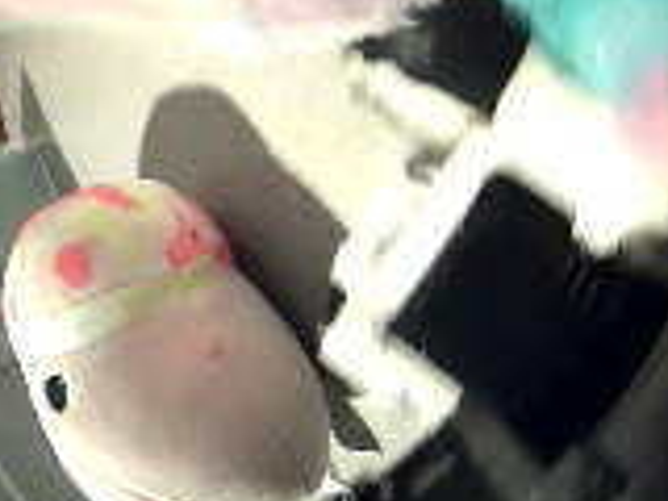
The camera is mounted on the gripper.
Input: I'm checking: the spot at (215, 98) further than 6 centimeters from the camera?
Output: yep
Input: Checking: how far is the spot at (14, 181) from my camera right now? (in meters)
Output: Depth: 0.199 meters.
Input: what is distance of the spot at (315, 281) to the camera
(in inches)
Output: The camera is 4.3 inches from the spot at (315, 281).
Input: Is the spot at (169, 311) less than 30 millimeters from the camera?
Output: nope
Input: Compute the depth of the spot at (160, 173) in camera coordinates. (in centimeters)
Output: The spot at (160, 173) sits about 12.9 centimeters away.
